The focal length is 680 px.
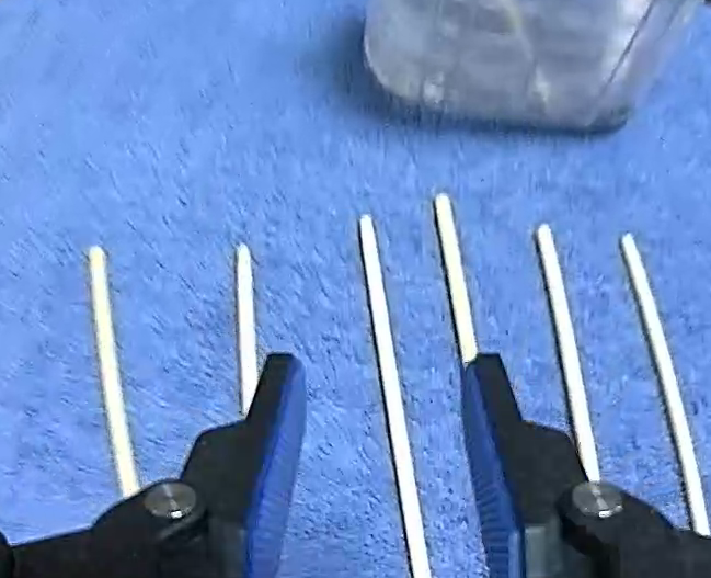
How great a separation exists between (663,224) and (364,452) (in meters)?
0.174

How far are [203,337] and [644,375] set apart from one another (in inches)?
6.85

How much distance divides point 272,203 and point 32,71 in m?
0.146

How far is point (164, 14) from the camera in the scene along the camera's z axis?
0.319 m

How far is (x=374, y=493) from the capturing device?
0.743 feet

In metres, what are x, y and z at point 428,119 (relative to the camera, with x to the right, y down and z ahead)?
(0.034, -0.078, 0.304)

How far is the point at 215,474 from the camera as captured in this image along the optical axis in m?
0.089

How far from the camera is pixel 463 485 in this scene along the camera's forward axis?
0.755 feet

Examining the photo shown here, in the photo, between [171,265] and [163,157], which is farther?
[163,157]

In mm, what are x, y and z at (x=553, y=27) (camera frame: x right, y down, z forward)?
(81, -105, 251)

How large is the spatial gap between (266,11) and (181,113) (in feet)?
0.262

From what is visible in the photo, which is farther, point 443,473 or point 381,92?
point 381,92

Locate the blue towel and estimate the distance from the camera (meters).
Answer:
[176, 114], 0.291 meters

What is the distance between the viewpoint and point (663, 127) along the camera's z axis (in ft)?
1.049

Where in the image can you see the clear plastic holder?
(527,4)

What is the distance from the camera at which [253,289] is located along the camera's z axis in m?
0.257

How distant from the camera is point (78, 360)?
23.6 centimetres

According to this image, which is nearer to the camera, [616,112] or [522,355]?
[522,355]

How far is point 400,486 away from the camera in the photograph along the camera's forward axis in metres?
0.228
